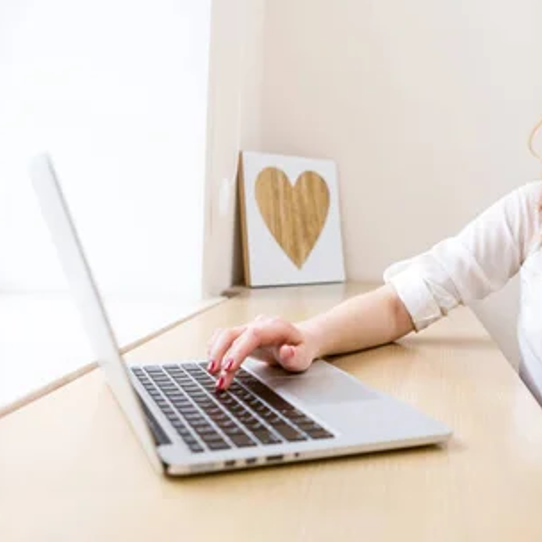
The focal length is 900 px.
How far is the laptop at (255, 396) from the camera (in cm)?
74.5
